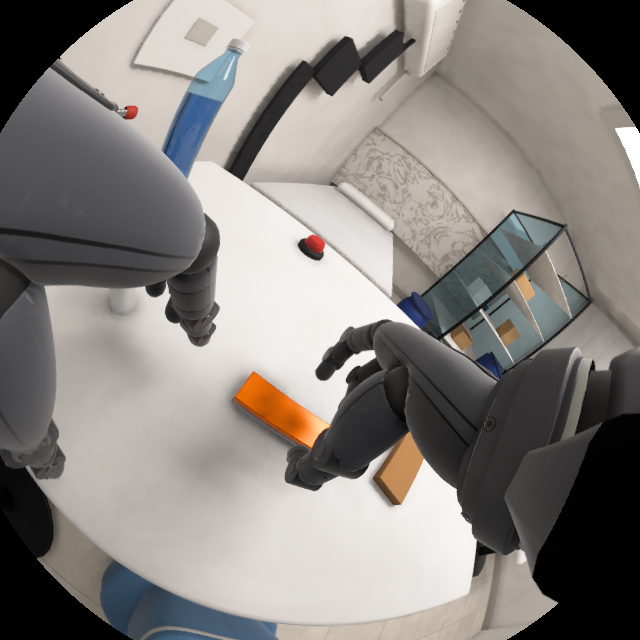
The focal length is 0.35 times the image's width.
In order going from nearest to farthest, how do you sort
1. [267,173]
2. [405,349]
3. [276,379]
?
[405,349] → [276,379] → [267,173]

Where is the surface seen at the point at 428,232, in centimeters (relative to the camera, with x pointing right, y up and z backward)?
(126.1, 101.7, -225.1)

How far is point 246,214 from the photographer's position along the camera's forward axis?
37.1cm

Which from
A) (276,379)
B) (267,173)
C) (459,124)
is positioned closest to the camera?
(276,379)

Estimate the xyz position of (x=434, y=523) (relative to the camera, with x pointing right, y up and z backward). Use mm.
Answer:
(158, -281, -187)

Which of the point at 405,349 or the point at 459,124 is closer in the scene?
the point at 405,349

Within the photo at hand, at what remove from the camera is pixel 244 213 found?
0.369m

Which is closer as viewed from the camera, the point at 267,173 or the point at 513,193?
the point at 267,173

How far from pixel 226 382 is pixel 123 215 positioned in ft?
0.589

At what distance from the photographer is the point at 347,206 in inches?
65.76

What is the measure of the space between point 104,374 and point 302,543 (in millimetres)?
206

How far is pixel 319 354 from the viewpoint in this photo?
0.880 ft

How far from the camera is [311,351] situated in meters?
0.263

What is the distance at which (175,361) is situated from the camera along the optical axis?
15.8 cm

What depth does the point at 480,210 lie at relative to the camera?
1981mm

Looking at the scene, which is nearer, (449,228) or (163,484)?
(163,484)

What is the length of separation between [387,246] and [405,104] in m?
1.996

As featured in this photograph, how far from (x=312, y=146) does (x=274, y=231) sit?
1383mm

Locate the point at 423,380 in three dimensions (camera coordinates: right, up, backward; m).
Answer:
(0.035, -0.021, -0.068)

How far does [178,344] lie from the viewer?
0.553 ft

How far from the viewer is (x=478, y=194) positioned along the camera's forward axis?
189.0 centimetres

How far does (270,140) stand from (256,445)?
1.261m

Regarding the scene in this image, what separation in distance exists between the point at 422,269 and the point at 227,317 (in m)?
2.886
